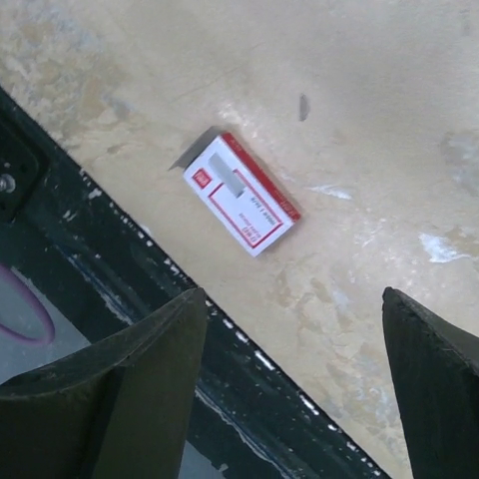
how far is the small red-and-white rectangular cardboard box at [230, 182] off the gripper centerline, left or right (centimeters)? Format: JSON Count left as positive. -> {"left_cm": 3.6}
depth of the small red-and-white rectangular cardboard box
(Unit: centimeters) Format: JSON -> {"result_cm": 25.7}
